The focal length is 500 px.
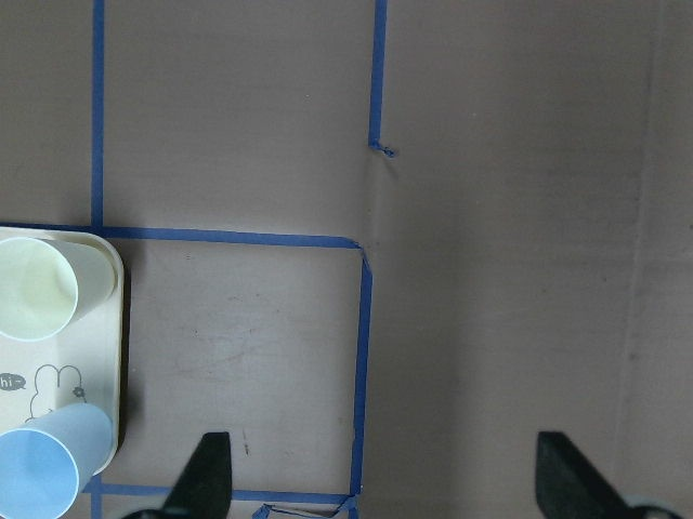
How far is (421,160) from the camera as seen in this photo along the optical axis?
43.9 cm

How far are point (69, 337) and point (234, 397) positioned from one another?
6.19 inches

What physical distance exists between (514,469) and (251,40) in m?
0.451

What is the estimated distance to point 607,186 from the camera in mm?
442

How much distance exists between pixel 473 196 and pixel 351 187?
108 mm

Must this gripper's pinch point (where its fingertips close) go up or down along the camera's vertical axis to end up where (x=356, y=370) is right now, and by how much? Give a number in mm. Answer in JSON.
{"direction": "down", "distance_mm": 41}

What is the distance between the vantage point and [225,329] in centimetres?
45.1

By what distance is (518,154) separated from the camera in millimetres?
439

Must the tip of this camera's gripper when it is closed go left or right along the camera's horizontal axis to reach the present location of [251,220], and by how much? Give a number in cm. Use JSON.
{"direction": "left", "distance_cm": 9.8}

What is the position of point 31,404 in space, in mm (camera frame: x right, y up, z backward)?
(-290, -131, -458)

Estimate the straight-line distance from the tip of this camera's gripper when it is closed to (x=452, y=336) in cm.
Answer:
30.4

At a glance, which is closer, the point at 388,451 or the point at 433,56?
the point at 433,56

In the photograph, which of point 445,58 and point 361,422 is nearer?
point 445,58

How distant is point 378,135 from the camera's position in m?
0.436

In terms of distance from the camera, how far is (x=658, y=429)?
46.3 cm

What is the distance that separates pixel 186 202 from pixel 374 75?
7.76 inches

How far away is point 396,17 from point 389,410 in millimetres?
346

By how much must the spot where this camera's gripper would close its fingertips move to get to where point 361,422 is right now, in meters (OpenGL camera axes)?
(-0.002, -0.090, -0.299)

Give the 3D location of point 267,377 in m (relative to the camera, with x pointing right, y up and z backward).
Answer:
(-0.074, -0.106, -0.455)

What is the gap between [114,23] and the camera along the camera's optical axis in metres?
0.427

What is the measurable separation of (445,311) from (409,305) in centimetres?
3.3

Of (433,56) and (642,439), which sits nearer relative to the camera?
(433,56)

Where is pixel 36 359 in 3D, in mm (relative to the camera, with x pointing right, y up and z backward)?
(-283, -89, -454)

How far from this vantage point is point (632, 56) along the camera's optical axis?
0.432 metres

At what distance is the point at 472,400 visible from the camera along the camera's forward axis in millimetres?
459
